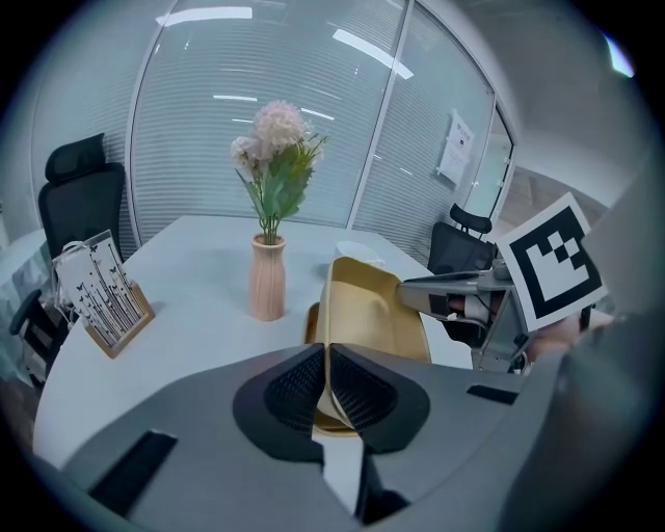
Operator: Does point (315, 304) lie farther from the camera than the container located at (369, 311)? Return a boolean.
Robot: True
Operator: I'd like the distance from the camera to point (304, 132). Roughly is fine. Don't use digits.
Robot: One hundred thirty-nine millimetres.
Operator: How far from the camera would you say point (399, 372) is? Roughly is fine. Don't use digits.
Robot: Sixty-five millimetres.
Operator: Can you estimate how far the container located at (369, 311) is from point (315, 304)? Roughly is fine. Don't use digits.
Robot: Eighty-one millimetres.
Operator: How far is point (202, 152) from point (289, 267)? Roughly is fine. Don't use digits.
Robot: Six hundred two millimetres.
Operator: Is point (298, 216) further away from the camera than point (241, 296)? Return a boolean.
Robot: True
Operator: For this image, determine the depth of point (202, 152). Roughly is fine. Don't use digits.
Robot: Four hundred thirty-two millimetres.
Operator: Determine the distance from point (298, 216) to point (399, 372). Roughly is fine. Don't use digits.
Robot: Seven hundred thirty-nine millimetres.
